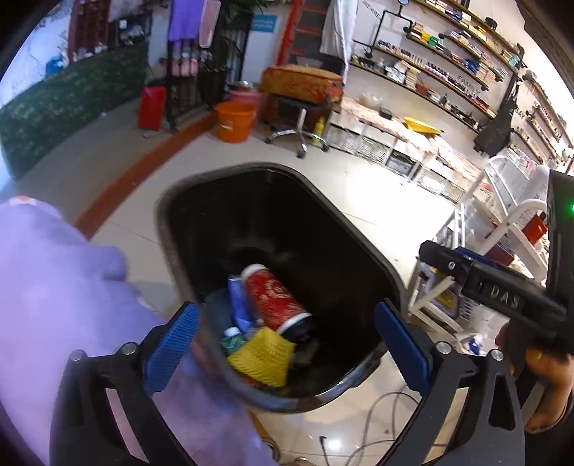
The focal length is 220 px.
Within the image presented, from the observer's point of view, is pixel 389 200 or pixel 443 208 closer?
pixel 389 200

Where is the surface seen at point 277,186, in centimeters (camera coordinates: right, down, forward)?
(-1.6, -8.4, 33.2)

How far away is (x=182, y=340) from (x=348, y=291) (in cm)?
24.5

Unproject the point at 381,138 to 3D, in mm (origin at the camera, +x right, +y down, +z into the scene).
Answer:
(754, -834, 1536)

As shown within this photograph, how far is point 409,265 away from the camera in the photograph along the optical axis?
3.541 ft

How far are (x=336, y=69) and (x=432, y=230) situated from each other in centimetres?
139.4

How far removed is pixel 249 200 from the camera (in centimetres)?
34.6

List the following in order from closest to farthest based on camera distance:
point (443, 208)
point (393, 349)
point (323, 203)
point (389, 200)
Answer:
point (393, 349) < point (323, 203) < point (389, 200) < point (443, 208)

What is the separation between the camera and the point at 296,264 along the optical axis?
15.02 inches

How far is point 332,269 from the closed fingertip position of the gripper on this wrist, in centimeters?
18.7

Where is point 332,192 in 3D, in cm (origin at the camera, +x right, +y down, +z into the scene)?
(27.2, -29.7, 131.8)

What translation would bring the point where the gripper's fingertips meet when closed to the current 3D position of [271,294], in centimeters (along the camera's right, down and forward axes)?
(-2.9, 6.1, 25.9)

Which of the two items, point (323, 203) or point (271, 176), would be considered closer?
point (323, 203)

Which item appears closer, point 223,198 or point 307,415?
point 223,198

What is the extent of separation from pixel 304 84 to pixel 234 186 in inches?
48.24

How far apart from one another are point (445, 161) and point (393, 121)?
22.02 inches

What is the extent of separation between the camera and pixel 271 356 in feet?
1.013

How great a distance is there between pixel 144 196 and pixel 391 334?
128.0 cm

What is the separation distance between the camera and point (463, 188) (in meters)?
1.506

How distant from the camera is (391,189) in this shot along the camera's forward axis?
60.59 inches

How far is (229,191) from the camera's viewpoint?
0.315m

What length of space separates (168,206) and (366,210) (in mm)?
1228

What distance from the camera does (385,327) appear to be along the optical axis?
9.5 cm

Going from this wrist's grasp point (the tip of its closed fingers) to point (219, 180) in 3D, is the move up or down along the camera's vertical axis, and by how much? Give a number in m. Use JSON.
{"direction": "up", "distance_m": 0.120}

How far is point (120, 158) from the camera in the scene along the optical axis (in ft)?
3.186

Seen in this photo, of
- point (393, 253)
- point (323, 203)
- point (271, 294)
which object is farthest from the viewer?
point (393, 253)

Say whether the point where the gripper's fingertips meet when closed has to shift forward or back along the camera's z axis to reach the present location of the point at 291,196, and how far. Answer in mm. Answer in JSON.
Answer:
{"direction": "forward", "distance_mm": 196}
